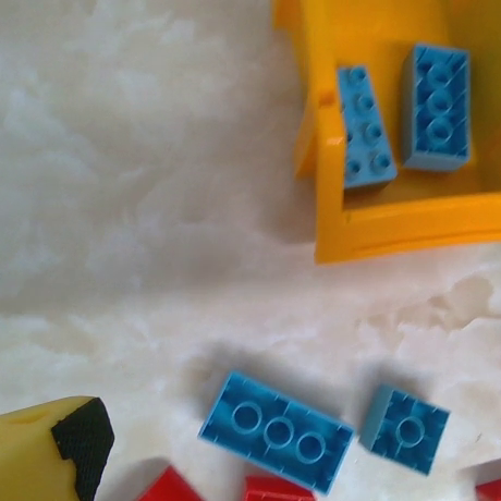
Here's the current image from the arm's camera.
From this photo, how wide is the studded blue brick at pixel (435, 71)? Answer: 36 millimeters
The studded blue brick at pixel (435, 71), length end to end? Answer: 68 millimeters or so.
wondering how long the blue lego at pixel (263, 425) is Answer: I'd say 63 millimeters.
